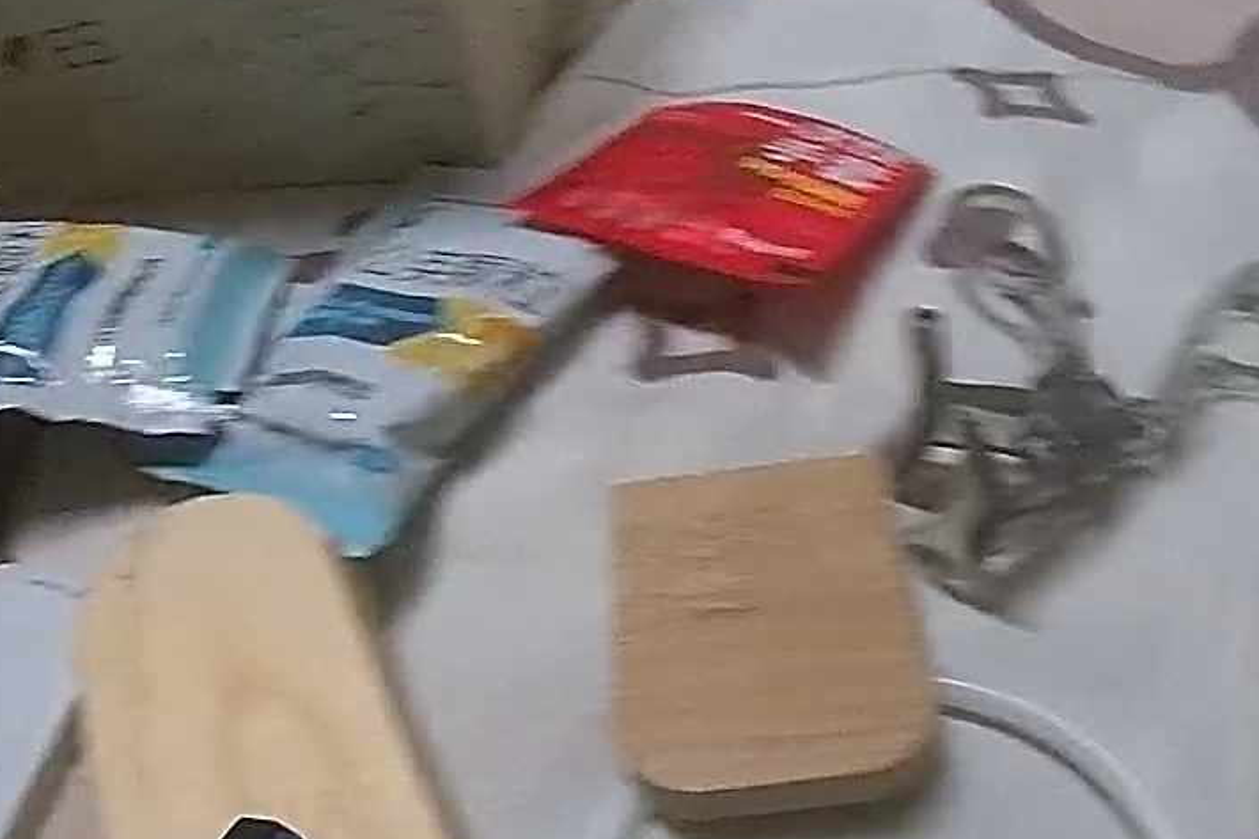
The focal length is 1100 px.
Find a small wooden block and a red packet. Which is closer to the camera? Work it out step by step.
Small wooden block: at (766, 612), depth ≈ 14.8 cm
Red packet: at (758, 196), depth ≈ 19.9 cm
Comparison: 14.8 < 19.9
Answer: small wooden block
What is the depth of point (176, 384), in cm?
17.2
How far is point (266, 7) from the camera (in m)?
0.192
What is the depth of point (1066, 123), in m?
0.231
